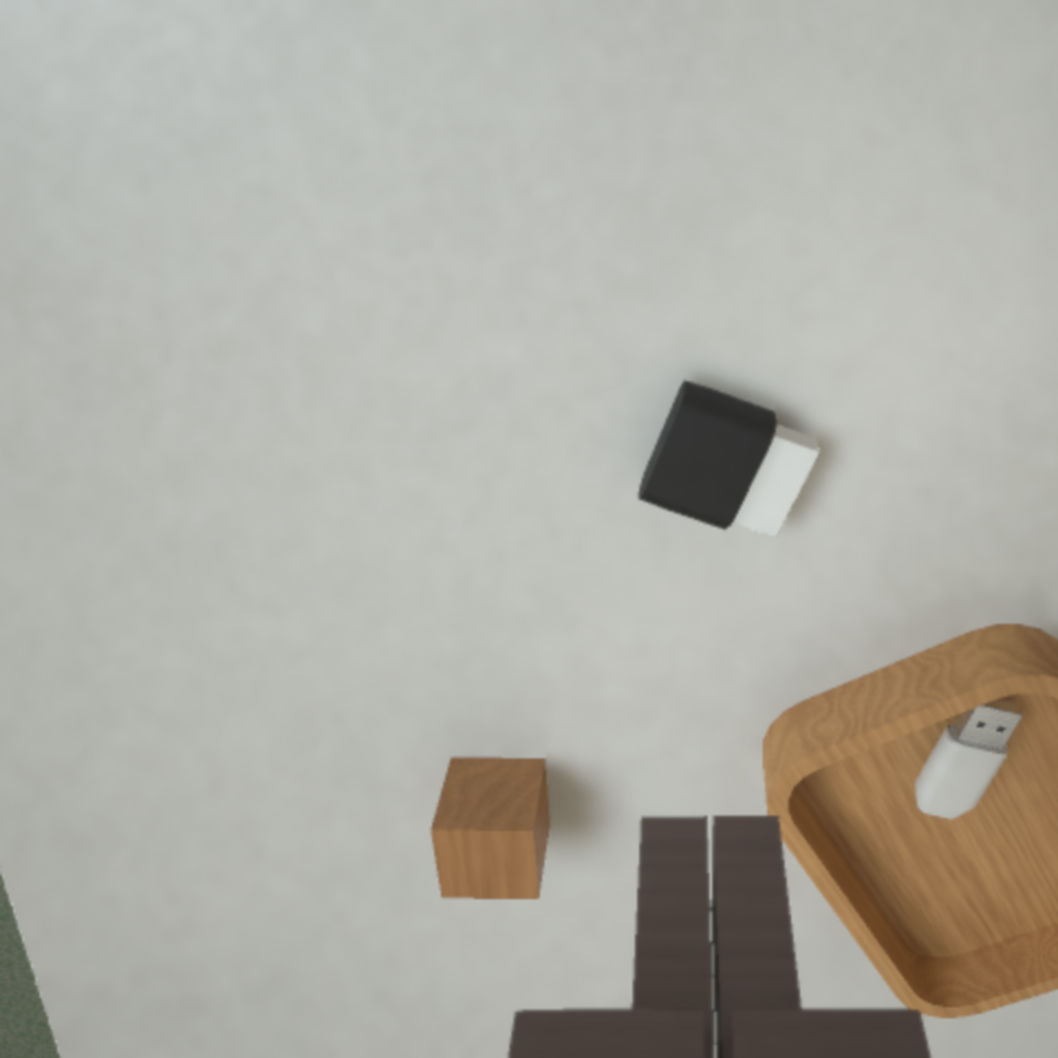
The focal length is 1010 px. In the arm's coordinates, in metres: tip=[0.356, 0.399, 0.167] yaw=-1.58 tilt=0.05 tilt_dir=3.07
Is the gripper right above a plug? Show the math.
Plug: at (726, 461)
Going straight down, the gripper lands at: (699, 479)
Error right in the image ≈ 0.006 m
Error up in the image ≈ 0.004 m
Image right, in the arm's axes = (cos(yaw), sin(yaw)) = (cos(-1.58), sin(-1.58)) = (-0.009, -1.000)
Image up, in the arm's axes = (-sin(yaw), cos(yaw)) = (1.000, -0.009)
Move = error right · image right + error up · image up = 0.006 · (-0.009, -1.000) + 0.004 · (1.000, -0.009) = (0.004, -0.006) m
Goal = tip + move = (0.356, 0.399) + (0.004, -0.006) = (0.360, 0.393) m
Distance to move = √(0.004² + (-0.006)²) = 0.007 m
Lined up (within 0.02 m)? 0.007 < 0.02, so yes
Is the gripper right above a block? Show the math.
Block: at (492, 829)
Going straight down, the gripper lands at: (699, 479)
Error right in the image ≈ -0.049 m
Error up in the image ≈ -0.088 m
Image right, in the arm's axes = (cos(yaw), sin(yaw)) = (cos(-1.58), sin(-1.58)) = (-0.009, -1.000)
Image up, in the arm's axes = (-sin(yaw), cos(yaw)) = (1.000, -0.009)
Move = error right · image right + error up · image up = -0.049 · (-0.009, -1.000) + (-0.088) · (1.000, -0.009) = (-0.088, 0.050) m
Goal = tip + move = (0.356, 0.399) + (-0.088, 0.050) = (0.268, 0.449) m
Distance to move = √((-0.088)² + 0.050²) = 0.101 m
Lined up (within 0.02 m)? 0.101 ≥ 0.02, so no
